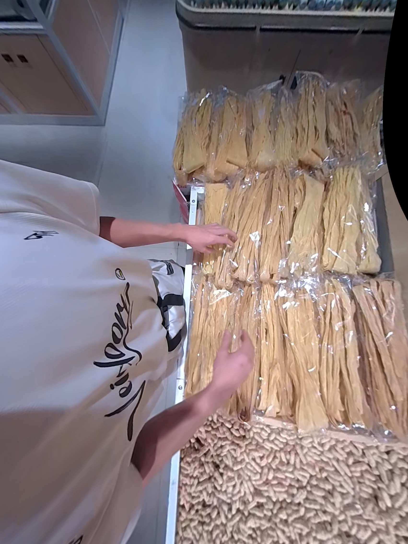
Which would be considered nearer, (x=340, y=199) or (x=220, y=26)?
(x=340, y=199)

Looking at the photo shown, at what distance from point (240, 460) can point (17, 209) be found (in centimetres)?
82.4

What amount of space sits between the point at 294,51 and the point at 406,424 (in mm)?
2089

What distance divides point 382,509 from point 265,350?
0.45 meters

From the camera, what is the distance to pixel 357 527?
460mm

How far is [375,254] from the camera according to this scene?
1.677ft

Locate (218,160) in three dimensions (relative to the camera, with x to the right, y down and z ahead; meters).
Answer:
(0.050, -0.392, 0.619)

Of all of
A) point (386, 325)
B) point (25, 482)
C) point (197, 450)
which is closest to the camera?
point (25, 482)

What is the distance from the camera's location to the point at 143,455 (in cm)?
33.9

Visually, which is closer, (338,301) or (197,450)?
(338,301)

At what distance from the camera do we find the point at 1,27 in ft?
4.67

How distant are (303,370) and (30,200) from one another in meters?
0.59

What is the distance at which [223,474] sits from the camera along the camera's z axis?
56.5cm

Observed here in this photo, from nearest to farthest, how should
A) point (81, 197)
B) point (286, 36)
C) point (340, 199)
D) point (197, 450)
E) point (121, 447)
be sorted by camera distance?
1. point (121, 447)
2. point (81, 197)
3. point (340, 199)
4. point (197, 450)
5. point (286, 36)

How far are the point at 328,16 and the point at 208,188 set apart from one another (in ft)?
4.94

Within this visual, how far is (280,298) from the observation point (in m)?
0.49

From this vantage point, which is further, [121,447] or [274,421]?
[274,421]

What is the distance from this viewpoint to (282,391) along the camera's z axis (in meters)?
0.46

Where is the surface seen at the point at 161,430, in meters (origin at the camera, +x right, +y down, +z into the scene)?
(-0.085, 0.321, 0.355)

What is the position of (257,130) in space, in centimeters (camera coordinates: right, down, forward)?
(19.7, -52.2, 64.9)

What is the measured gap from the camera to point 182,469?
570 mm

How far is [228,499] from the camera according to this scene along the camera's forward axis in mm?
553

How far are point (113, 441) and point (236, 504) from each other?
0.67 metres
